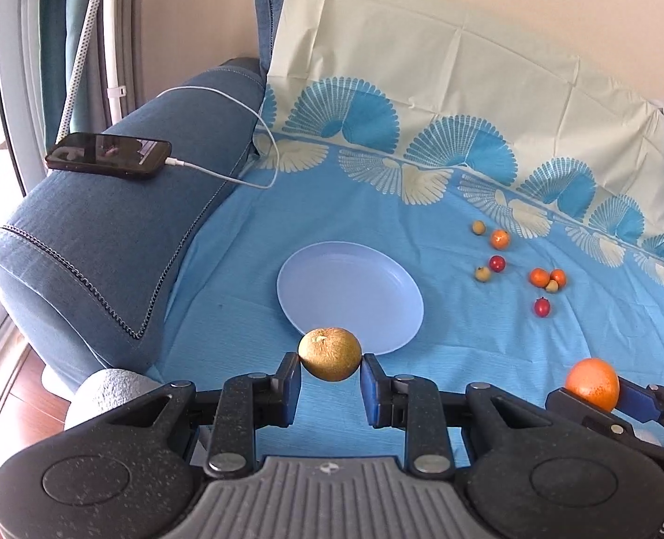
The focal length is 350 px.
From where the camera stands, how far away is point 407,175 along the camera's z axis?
0.72 m

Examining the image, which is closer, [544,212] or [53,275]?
[53,275]

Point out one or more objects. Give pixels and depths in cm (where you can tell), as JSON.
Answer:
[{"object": "empty pale blue plate", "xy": [349, 299], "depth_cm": 46.7}, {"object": "white cable", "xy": [264, 187]}, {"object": "round yellow-brown fruit", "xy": [329, 354], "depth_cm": 13.9}, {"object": "blue patterned cloth", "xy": [436, 348], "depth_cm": 43.4}, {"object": "dark phone", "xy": [108, 154], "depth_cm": 33.2}]

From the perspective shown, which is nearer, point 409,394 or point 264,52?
point 409,394

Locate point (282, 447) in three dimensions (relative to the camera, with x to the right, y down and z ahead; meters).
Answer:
(-0.050, 0.180, 0.318)

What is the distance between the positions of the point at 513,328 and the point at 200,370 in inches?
17.59

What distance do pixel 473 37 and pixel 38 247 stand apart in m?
0.84

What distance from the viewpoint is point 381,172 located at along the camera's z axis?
717mm

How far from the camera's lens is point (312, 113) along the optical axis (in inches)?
28.11

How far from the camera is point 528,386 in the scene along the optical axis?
40.8 cm

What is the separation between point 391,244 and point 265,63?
51.3 centimetres

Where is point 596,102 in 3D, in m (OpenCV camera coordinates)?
(0.673, -0.433, 0.617)

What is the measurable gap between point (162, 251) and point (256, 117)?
0.42 metres

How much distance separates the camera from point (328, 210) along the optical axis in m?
0.60

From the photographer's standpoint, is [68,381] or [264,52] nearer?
[68,381]

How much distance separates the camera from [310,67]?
65.8 cm

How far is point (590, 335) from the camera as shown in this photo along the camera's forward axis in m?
0.50

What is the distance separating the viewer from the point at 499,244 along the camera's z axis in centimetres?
60.9
